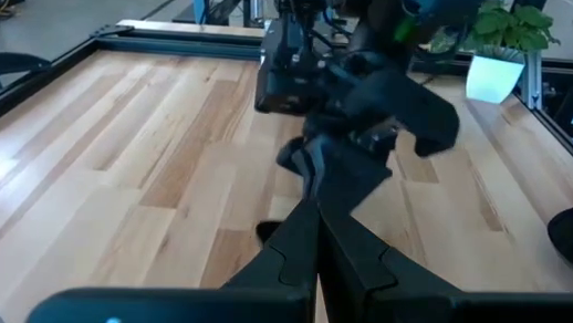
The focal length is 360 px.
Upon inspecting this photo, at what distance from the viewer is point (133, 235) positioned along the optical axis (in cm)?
31.7

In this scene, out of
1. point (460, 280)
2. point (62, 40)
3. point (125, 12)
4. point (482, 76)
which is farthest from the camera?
point (125, 12)

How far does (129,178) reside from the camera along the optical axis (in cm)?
37.7

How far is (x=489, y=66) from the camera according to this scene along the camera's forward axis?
0.519 meters

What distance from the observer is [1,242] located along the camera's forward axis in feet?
0.997

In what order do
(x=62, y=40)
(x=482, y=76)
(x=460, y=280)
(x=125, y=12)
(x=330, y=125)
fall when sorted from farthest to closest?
(x=125, y=12)
(x=62, y=40)
(x=482, y=76)
(x=460, y=280)
(x=330, y=125)

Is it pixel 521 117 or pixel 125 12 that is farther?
pixel 125 12

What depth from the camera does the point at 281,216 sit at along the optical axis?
1.124ft

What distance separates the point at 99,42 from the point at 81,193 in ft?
1.386

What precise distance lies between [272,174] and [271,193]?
1.23 inches

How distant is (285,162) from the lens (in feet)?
1.158

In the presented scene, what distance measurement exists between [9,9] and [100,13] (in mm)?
902

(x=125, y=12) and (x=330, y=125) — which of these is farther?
(x=125, y=12)

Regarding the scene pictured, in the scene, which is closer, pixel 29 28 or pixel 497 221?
pixel 497 221

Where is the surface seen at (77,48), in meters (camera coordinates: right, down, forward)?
(-0.371, -0.202, 0.632)

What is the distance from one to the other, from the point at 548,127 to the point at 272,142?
386mm

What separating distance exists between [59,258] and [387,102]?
28.4cm

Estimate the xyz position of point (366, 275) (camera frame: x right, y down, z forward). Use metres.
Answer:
(0.014, 0.020, 0.063)

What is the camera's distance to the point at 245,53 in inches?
25.72

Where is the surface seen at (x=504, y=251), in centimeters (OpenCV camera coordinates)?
(19.5, 8.0, 31.7)

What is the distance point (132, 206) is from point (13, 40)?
3372 millimetres

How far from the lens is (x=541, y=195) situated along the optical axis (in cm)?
38.0

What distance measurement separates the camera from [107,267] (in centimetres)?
28.9
